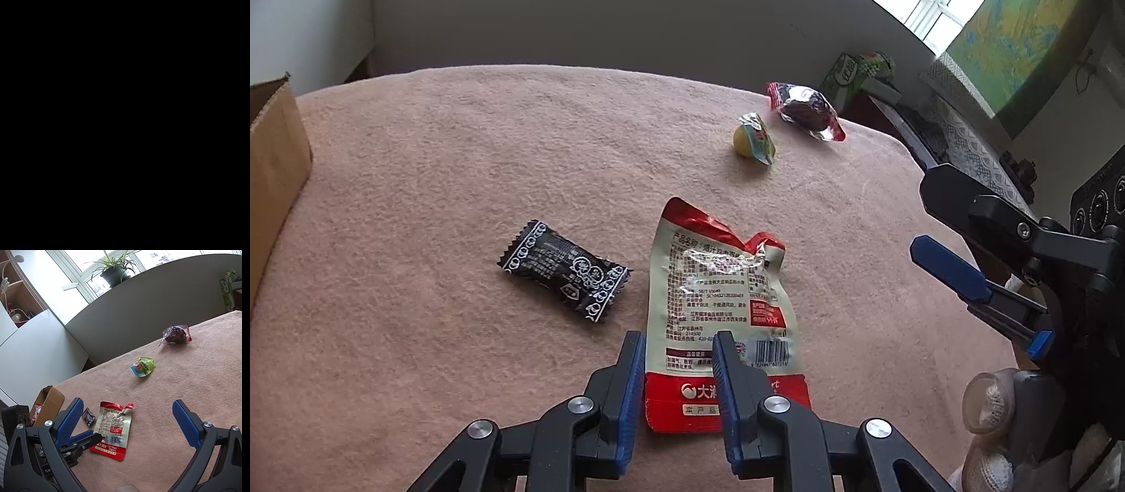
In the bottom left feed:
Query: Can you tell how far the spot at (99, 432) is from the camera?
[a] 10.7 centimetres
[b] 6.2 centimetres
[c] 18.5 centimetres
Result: [c] 18.5 centimetres
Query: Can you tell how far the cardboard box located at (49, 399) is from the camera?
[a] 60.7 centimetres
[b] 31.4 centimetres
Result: [b] 31.4 centimetres
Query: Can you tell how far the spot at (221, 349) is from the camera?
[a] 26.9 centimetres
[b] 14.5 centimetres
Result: [b] 14.5 centimetres
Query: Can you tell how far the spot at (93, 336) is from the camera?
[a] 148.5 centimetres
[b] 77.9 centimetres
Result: [b] 77.9 centimetres
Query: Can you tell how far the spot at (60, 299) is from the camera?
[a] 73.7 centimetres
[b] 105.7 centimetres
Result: [a] 73.7 centimetres
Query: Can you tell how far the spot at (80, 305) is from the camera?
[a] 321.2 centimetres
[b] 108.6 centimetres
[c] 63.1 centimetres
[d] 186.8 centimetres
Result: [b] 108.6 centimetres
